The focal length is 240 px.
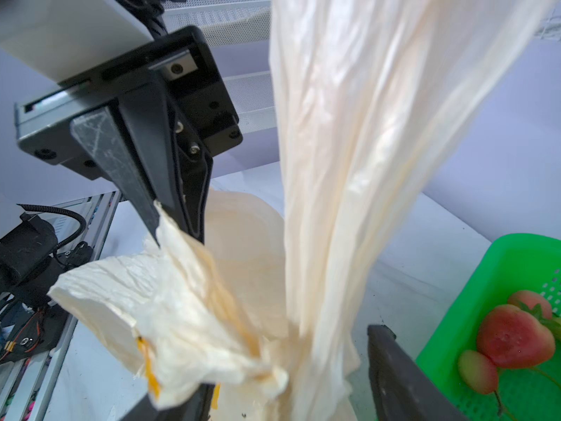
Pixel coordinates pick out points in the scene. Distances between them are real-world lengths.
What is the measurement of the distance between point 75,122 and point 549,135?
52.9 centimetres

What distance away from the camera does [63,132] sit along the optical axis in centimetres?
11.6

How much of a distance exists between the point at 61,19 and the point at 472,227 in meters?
0.610

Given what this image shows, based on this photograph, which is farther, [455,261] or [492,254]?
[455,261]

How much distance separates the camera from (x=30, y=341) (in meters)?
0.369

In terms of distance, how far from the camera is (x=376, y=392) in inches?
3.36

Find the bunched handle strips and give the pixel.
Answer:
(319, 292)

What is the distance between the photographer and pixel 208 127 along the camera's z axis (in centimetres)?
15.9

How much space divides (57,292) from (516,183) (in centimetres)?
57.7

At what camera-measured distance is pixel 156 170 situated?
0.112 meters

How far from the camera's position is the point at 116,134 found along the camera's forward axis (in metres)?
0.110

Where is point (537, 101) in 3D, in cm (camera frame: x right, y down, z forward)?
(37.4, -14.8, 32.5)

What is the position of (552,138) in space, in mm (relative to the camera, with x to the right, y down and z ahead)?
(389, -96, 320)

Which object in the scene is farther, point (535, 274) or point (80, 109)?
point (535, 274)

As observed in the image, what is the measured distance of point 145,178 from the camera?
113 mm

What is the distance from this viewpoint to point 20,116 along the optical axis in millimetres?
116

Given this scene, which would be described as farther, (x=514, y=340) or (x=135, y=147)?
(x=514, y=340)

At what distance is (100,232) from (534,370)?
77.2 cm
